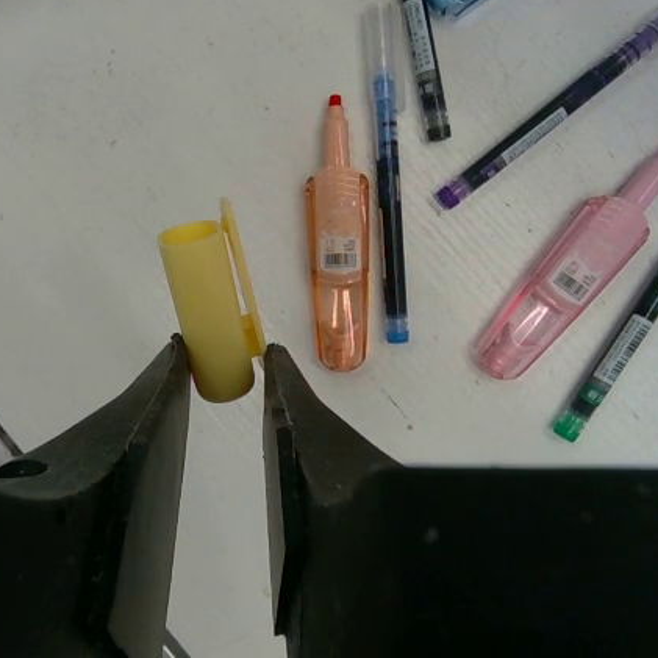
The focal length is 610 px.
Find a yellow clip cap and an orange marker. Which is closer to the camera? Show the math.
Yellow clip cap: at (224, 338), depth ~ 13.5 cm
Orange marker: at (338, 197), depth ~ 25.5 cm
Compare the depths: 13.5 < 25.5
Closer to the camera: yellow clip cap
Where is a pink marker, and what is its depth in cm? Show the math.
Pixel: (608, 228)
Opposite edges: (560, 237), (610, 280)
Size in the image = sqrt((610 - 560)**2 + (280 - 237)**2) = 66 px
Physical size ~ 2.5 cm
Depth = focal length * physical size / size in the image = 610 * 2.5 / 66 = 23.1 cm
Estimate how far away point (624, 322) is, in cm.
25.3
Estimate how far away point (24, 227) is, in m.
0.291
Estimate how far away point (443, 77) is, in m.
0.256
